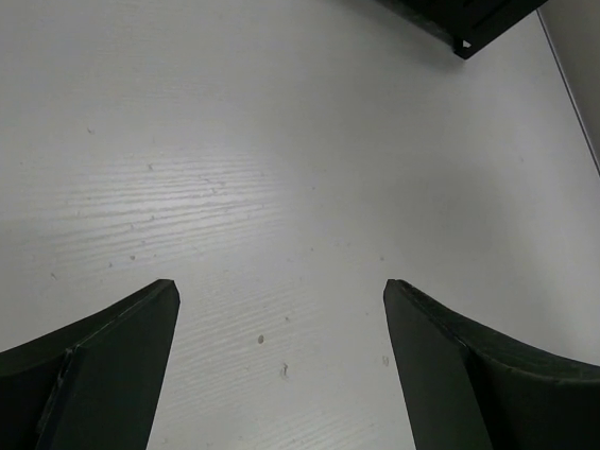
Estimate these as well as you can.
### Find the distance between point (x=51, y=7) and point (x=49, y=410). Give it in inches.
about 11.4 in

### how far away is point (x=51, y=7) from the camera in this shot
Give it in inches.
about 10.7 in

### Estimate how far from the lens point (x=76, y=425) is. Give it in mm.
about 80 mm

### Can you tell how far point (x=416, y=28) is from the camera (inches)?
about 18.4 in

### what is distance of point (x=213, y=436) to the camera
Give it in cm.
about 24.6 cm

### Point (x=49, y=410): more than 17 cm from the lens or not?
no

